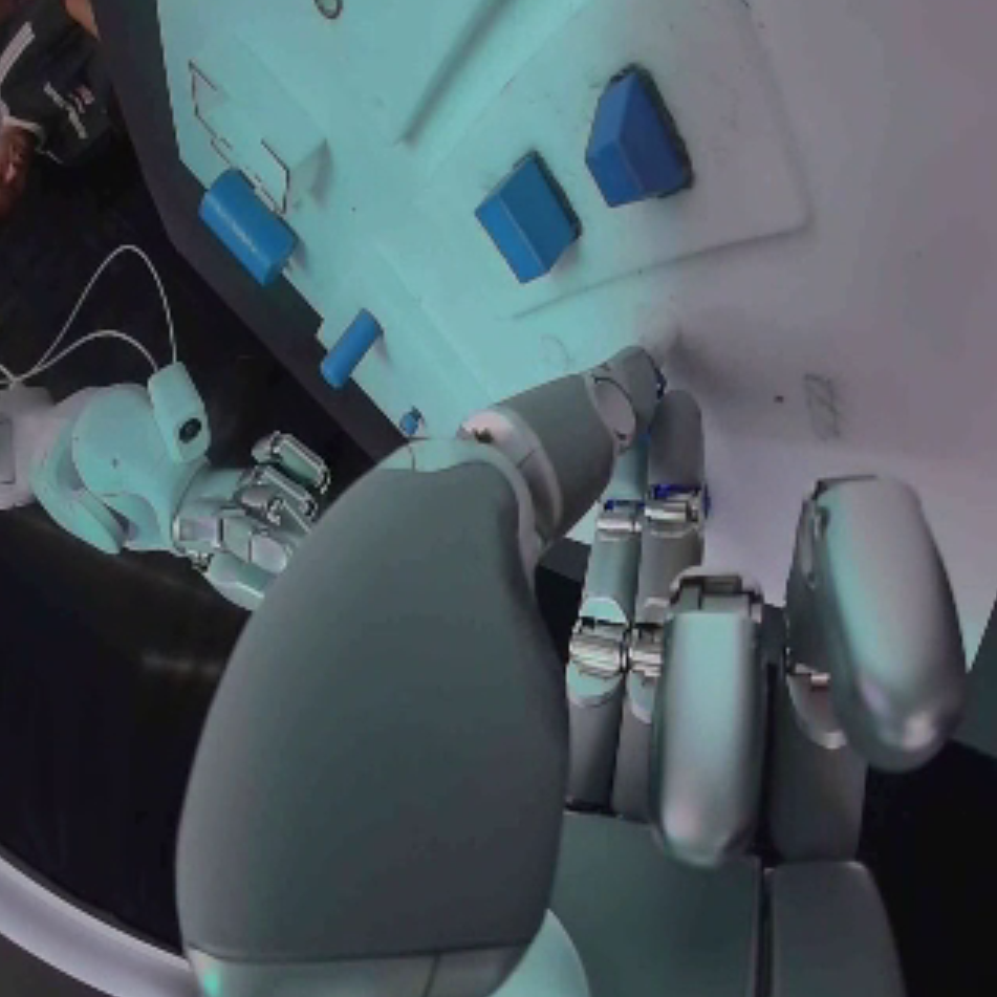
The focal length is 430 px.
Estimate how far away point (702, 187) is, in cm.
7.7
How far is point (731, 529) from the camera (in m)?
0.182
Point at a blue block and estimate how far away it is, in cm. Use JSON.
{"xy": [526, 215], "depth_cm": 9.6}
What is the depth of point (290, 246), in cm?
21.3
